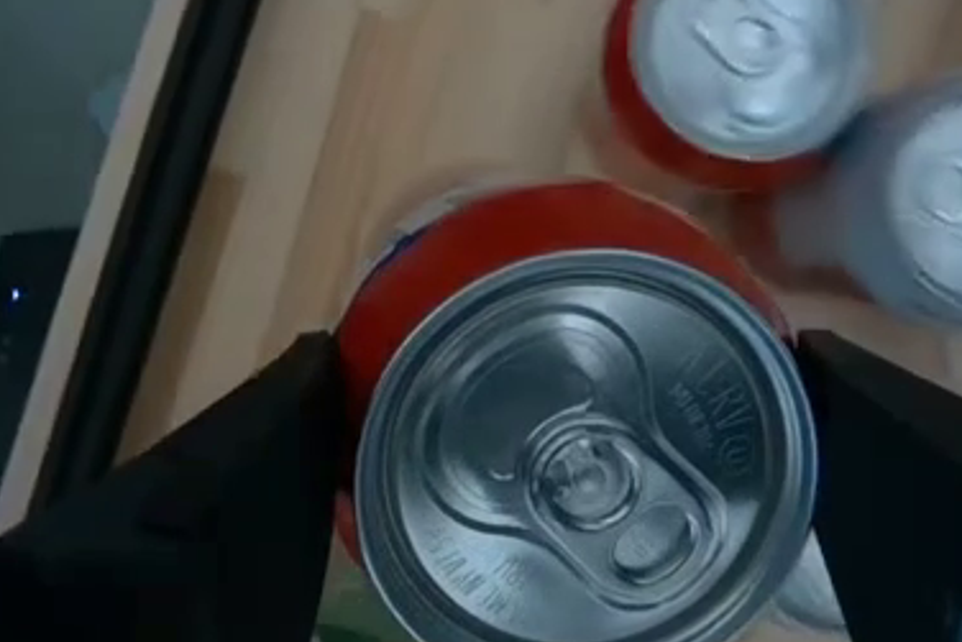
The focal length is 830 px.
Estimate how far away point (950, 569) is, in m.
0.069
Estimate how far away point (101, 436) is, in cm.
31.1
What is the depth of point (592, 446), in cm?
9.4
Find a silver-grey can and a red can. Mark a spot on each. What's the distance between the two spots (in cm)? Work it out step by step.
Silver-grey can: pixel (584, 464), depth ~ 9.4 cm
Red can: pixel (738, 67), depth ~ 19.0 cm
Gap across the image ~ 8.0 cm
Depth gap = 19.0 - 9.4 = 9.6 cm
Straight-line distance = sqrt(gap across the image**2 + depth gap**2) = sqrt(8.0**2 + 9.6**2) = 12.5 cm
